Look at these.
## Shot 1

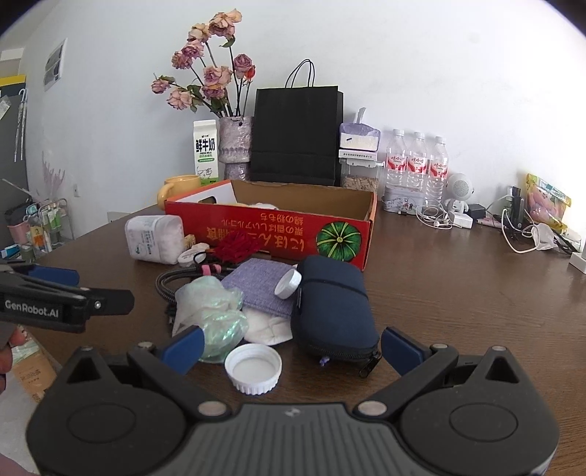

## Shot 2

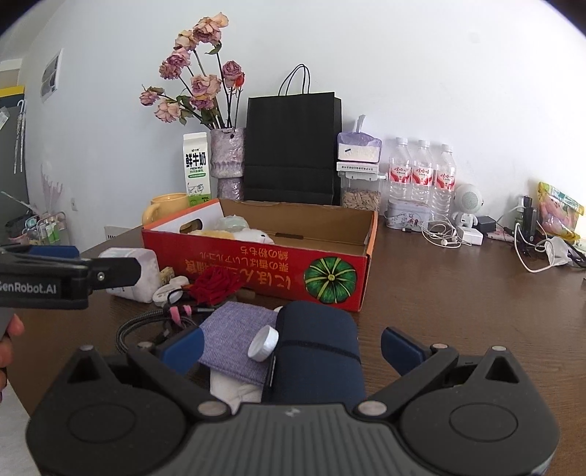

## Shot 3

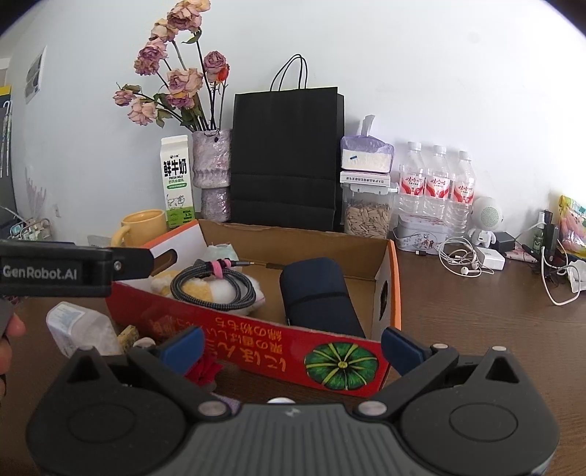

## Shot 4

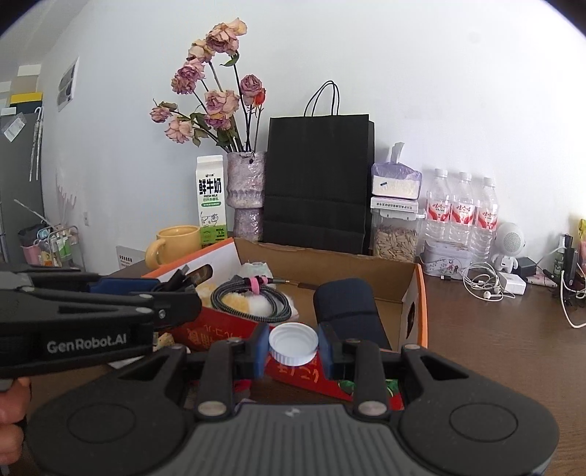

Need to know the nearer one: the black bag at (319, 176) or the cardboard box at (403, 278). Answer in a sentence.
Of the black bag at (319, 176) and the cardboard box at (403, 278), the one in front from the camera's view is the cardboard box.
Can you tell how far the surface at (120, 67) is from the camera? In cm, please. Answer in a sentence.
The depth of the surface at (120, 67) is 87.1 centimetres.
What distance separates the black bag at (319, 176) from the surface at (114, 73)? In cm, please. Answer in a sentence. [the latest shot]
The distance from the black bag at (319, 176) to the surface at (114, 73) is 127.7 centimetres.
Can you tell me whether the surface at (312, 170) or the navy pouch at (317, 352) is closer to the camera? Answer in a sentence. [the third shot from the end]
Out of the surface at (312, 170) and the navy pouch at (317, 352), closest to the camera is the navy pouch at (317, 352).
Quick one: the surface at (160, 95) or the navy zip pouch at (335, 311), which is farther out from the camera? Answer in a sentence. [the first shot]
Measured from the camera, the farther of the navy zip pouch at (335, 311) and the surface at (160, 95) is the surface at (160, 95).
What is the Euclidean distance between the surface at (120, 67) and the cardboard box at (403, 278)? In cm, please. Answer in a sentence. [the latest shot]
The Euclidean distance from the surface at (120, 67) to the cardboard box at (403, 278) measures 150.9 centimetres.
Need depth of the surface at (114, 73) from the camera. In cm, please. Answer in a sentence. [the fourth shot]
The surface at (114, 73) sits 89.7 centimetres from the camera.
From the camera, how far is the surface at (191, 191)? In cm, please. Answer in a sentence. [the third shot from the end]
Relative to the camera, the surface at (191, 191) sits at a depth of 72.8 centimetres.
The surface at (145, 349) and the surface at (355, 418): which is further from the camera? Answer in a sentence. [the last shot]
For the surface at (145, 349) versus the surface at (355, 418), the deeper object is the surface at (145, 349).
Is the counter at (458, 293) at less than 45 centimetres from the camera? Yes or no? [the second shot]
Yes
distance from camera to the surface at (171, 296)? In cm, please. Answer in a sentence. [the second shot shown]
The surface at (171, 296) appears at a camera distance of 30.2 centimetres.
